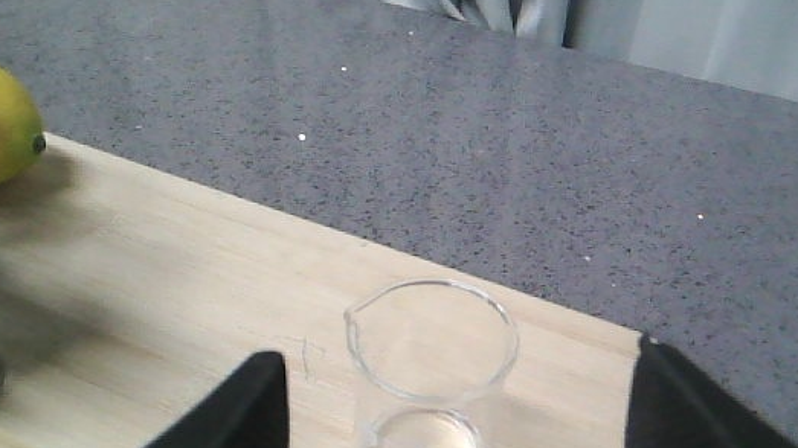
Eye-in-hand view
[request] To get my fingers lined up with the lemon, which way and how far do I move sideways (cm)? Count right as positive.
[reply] -19.6
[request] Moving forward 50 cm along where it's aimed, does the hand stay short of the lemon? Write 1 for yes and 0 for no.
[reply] 0
